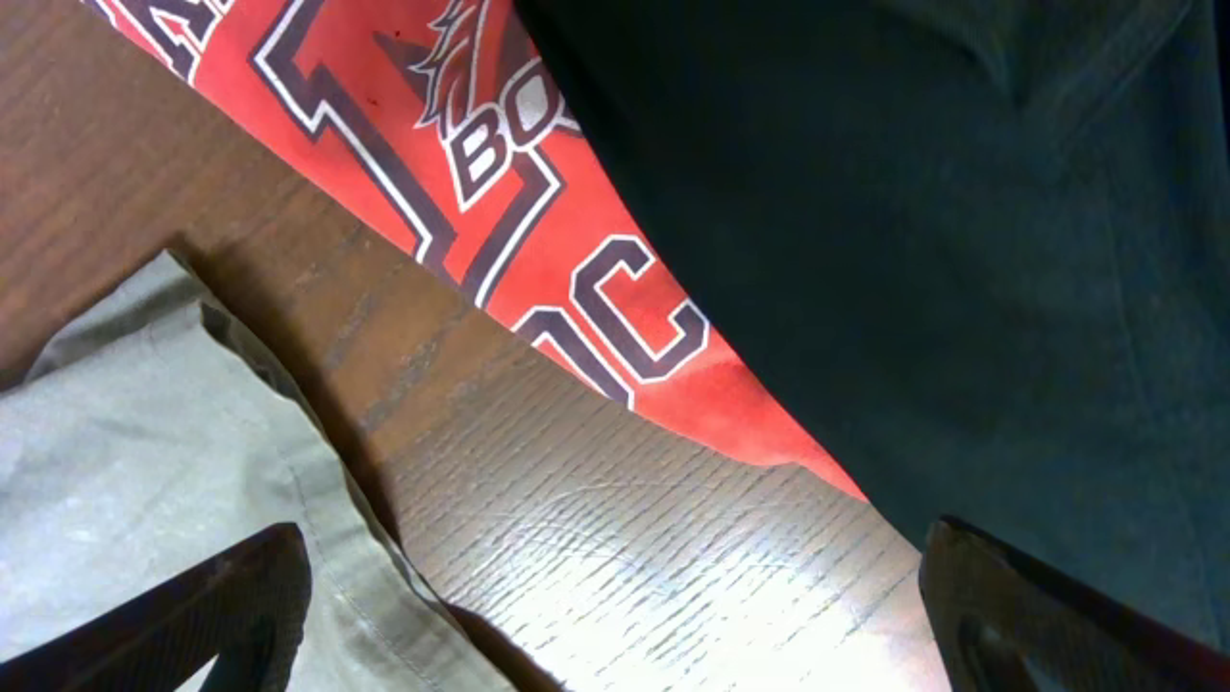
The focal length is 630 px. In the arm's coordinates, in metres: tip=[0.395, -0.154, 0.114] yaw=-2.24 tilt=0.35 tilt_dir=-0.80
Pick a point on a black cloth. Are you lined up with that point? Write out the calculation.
Black cloth: pixel (919, 173)
Going straight down, the gripper lands at: (595, 414)
Gap right in the image ≈ 0.104 m
Gap up in the image ≈ 0.081 m
Image right, in the arm's axes = (cos(yaw), sin(yaw)) = (cos(-2.24), sin(-2.24)) = (-0.620, -0.784)
Image up, in the arm's axes = (-sin(yaw), cos(yaw)) = (0.784, -0.620)
Move = gap right × image right + gap up × image up = 0.104 × (-0.620, -0.784) + 0.081 × (0.784, -0.620) = (-0.001, -0.132) m
New position = tip + move = (0.395, -0.154) + (-0.001, -0.132) = (0.394, -0.286) m
Length of the move = √((-0.001)² + (-0.132)²) = 0.132 m
Lined up (within 0.02 m)? 0.132 ≥ 0.02, so no
